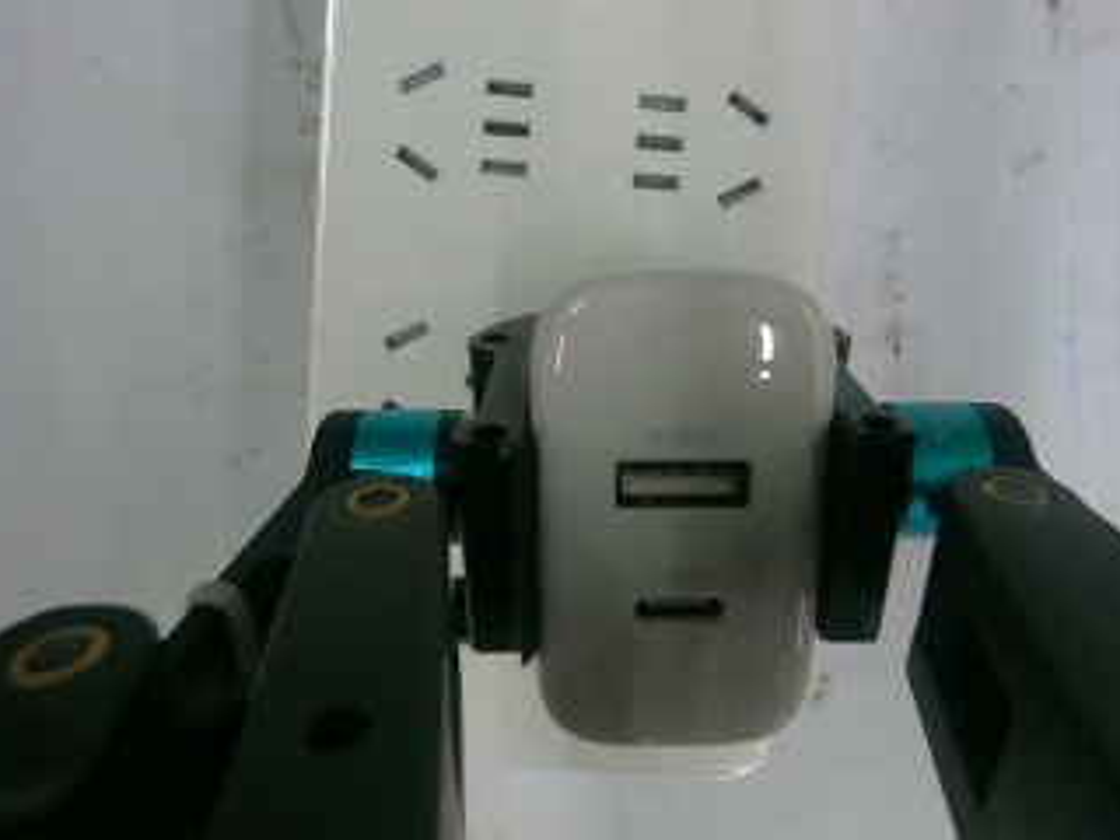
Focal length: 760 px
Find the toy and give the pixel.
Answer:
not in the image
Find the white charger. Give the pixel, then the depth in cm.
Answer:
(684, 509), 9 cm
